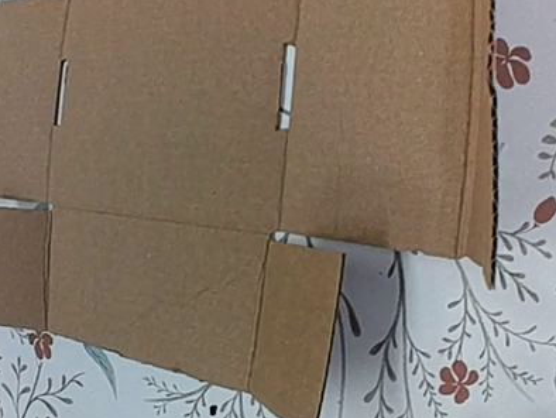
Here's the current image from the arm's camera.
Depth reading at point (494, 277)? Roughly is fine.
6 in
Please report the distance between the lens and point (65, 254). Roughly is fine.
8 in
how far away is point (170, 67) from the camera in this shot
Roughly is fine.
7 in
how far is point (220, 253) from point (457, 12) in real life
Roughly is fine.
5 in
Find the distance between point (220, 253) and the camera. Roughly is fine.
7 in
